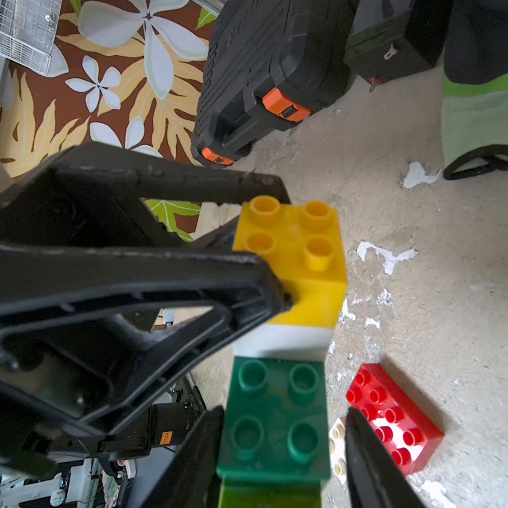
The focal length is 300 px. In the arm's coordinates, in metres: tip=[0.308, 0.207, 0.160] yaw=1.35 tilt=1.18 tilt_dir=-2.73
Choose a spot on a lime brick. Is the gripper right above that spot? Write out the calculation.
Lime brick: pixel (270, 502)
Spot straight below the gripper: (280, 425)
Gap right in the image ≈ 0.007 m (measured in the arm's xy plane; from this camera angle, the point appears left of the landing spot)
Gap up in the image ≈ -0.016 m
Image right, in the arm's axes = (cos(yaw), sin(yaw)) = (cos(1.35), sin(1.35)) = (0.219, 0.976)
Image up, in the arm's axes = (-sin(yaw), cos(yaw)) = (-0.976, 0.219)
Move = gap right · image right + gap up · image up = 0.007 · (0.219, 0.976) + (-0.016) · (-0.976, 0.219) = (0.017, 0.003) m
New position = tip + move = (0.308, 0.207) + (0.017, 0.003) = (0.325, 0.210) m
Distance to move = √(0.017² + 0.003²) = 0.017 m
Lined up (within 0.02 m)? 0.017 < 0.02, so yes
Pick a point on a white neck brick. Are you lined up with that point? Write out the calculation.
White neck brick: pixel (283, 343)
Spot straight below the gripper: (280, 425)
Gap right in the image ≈ 0.009 m
Gap up in the image ≈ 0.023 m
Image right, in the arm's axes = (cos(yaw), sin(yaw)) = (cos(1.35), sin(1.35)) = (0.219, 0.976)
Image up, in the arm's axes = (-sin(yaw), cos(yaw)) = (-0.976, 0.219)
Move = gap right · image right + gap up · image up = 0.009 · (0.219, 0.976) + 0.023 · (-0.976, 0.219) = (-0.020, 0.014) m
New position = tip + move = (0.308, 0.207) + (-0.020, 0.014) = (0.288, 0.221) m
Distance to move = √((-0.020)² + 0.014²) = 0.024 m
Lined up (within 0.02 m)? 0.024 ≥ 0.02, so no
